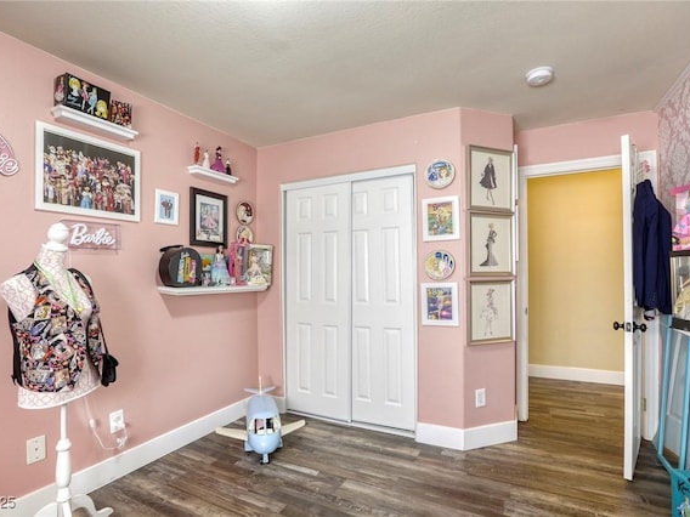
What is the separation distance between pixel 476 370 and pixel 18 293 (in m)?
2.68

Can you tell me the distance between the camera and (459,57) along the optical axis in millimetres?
2044

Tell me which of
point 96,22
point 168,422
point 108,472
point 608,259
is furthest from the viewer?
point 608,259

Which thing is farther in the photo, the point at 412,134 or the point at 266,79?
the point at 412,134

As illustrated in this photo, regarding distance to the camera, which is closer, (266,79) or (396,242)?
(266,79)

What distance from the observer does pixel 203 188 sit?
2.88 m

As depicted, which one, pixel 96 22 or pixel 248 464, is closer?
pixel 96 22

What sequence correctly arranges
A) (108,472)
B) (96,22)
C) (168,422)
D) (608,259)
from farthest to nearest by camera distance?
(608,259) → (168,422) → (108,472) → (96,22)

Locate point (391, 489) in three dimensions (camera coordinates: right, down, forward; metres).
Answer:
(0.27, 1.35, 2.15)

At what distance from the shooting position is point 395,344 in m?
2.92

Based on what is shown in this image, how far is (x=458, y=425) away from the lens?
2.65 m

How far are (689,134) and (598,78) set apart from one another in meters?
0.64

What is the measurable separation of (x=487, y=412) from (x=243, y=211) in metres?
2.54

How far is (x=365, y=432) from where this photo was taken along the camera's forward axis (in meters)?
2.92

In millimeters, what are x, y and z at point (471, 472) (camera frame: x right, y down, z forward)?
(792, 1344, 2327)

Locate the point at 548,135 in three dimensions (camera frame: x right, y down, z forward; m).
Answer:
(1.66, -1.01, 3.06)

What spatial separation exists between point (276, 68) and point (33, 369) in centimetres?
191

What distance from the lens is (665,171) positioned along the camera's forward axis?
8.70 feet

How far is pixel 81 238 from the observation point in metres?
2.06

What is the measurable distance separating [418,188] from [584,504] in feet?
7.01

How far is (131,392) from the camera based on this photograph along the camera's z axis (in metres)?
2.33

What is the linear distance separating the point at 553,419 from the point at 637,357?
114 centimetres

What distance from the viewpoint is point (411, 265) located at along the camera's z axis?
2.87 meters
